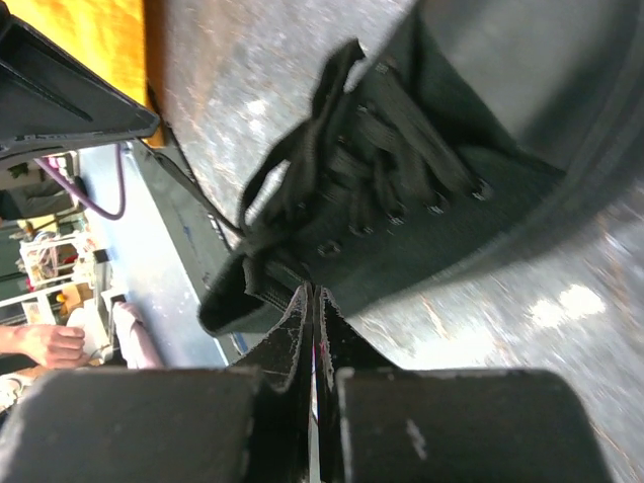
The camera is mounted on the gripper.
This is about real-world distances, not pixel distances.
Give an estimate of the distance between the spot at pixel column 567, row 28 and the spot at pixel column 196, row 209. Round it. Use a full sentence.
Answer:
The distance of the spot at pixel column 567, row 28 from the spot at pixel column 196, row 209 is about 35 centimetres.
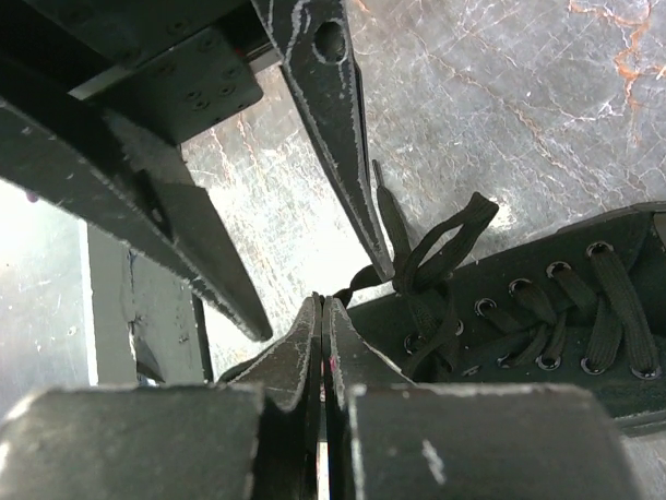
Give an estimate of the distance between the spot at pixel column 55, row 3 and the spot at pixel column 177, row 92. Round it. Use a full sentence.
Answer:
The distance of the spot at pixel column 55, row 3 from the spot at pixel column 177, row 92 is about 4 centimetres.
